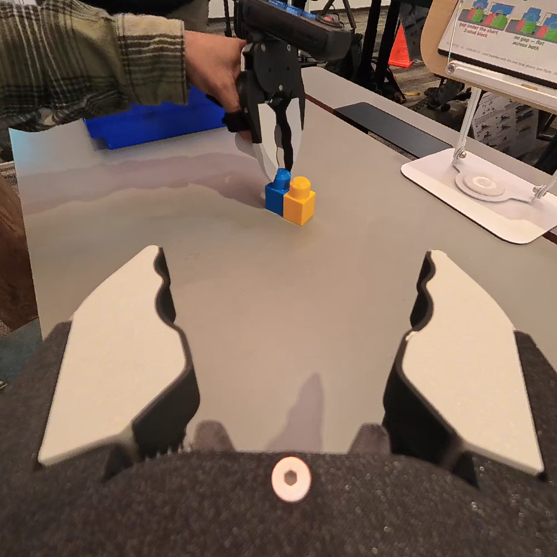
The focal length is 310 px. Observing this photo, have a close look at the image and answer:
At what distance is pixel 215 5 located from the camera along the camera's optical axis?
417.4cm

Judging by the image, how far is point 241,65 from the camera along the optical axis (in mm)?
339

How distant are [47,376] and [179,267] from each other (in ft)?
1.01

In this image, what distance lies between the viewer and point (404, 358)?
7.4cm

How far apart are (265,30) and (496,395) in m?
0.36

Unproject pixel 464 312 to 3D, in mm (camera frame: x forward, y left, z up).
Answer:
(87, -54, -9)

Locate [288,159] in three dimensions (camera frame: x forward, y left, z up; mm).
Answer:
(401, -15, 159)

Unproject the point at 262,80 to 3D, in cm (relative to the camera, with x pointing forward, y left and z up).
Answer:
(32.0, 1.5, 21.1)

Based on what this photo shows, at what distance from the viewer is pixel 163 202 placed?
1.481 feet

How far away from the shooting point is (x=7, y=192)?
0.80 metres

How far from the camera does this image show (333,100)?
0.71 metres

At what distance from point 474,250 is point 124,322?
0.43 m

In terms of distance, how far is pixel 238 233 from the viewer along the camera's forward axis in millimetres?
409

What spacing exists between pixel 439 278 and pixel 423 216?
0.38m

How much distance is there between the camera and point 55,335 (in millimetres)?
83

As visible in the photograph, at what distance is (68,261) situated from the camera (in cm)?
37.7

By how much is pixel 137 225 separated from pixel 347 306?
0.29 meters

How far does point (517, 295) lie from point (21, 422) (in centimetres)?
42.7
